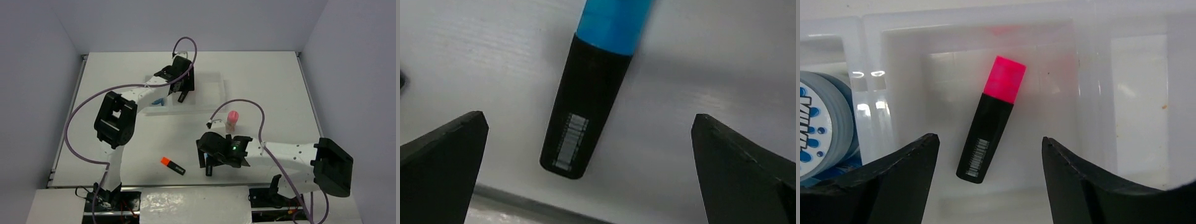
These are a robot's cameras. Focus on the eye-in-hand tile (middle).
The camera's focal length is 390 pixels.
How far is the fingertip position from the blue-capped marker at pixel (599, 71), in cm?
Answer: ~2.9 centimeters.
